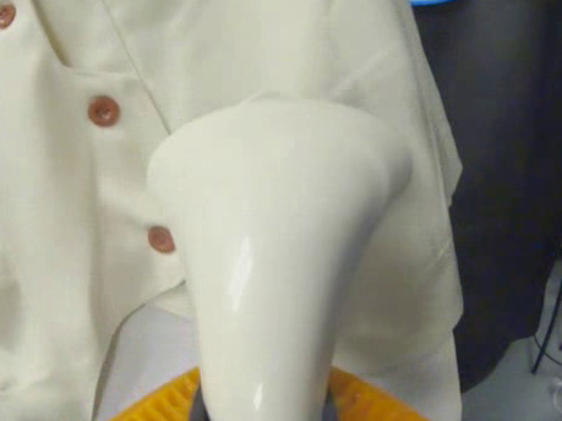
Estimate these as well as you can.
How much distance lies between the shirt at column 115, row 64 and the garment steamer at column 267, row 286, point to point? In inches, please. 4.8
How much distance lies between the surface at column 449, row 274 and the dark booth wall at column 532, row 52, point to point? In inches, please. 22.3
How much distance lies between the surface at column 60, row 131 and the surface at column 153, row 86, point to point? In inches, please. 1.8
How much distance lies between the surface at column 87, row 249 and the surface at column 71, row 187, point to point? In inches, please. 1.3
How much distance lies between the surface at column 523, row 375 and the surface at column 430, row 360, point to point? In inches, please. 45.4
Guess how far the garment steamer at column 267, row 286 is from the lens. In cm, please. 10.9
